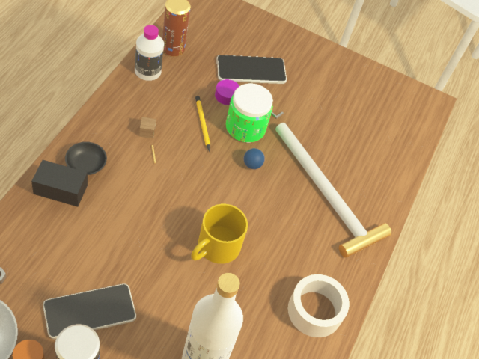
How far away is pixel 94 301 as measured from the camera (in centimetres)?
126.4

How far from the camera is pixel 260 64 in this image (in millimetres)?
1646

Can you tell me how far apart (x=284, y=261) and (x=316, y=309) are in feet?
0.360

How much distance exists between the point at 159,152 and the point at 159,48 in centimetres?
22.3

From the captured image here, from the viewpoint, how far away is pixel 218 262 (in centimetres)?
135.1

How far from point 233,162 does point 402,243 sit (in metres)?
0.945

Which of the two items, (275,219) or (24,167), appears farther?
(24,167)

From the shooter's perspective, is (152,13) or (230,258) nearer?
(230,258)

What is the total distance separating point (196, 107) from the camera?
61.30 inches

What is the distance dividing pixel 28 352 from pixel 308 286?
0.497 m

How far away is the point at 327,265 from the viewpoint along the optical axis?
1.386m

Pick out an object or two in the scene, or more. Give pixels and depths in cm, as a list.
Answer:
- bowl (86, 157): 143.6 cm
- phone (251, 69): 163.4 cm

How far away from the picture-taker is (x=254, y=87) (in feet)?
4.865

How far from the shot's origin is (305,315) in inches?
49.89

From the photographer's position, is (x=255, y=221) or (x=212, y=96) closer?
(x=255, y=221)

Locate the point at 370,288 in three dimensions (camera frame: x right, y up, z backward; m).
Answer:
(0.246, -0.205, -1.373)

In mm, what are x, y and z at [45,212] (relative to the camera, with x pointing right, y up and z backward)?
(-362, -61, -1358)

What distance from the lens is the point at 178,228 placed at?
4.534 ft
